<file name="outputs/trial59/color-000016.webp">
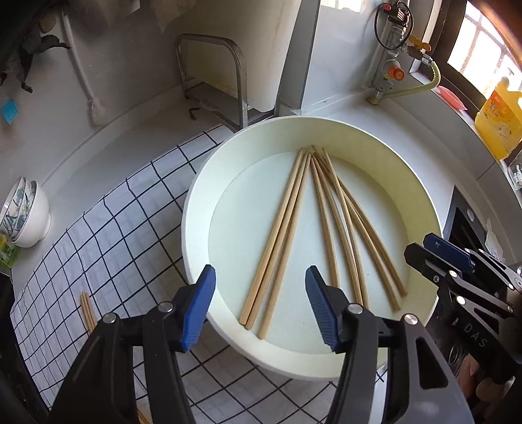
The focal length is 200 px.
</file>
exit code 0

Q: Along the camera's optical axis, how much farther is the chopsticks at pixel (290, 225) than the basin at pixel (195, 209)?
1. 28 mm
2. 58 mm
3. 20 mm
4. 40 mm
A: 4.
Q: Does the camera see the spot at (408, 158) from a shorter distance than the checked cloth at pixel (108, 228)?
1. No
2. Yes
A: 1.
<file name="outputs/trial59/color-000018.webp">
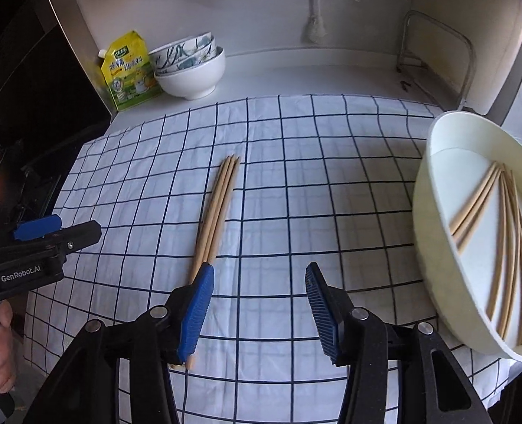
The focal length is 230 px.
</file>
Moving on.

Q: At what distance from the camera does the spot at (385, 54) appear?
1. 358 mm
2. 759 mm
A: 1.
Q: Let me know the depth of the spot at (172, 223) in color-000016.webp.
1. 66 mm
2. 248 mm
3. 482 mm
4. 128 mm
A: 2.
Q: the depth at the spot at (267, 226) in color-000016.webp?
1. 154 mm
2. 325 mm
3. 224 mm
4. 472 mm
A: 3.
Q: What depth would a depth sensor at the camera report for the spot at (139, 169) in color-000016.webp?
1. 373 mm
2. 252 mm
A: 2.
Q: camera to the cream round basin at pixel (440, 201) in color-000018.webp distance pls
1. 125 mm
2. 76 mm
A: 1.
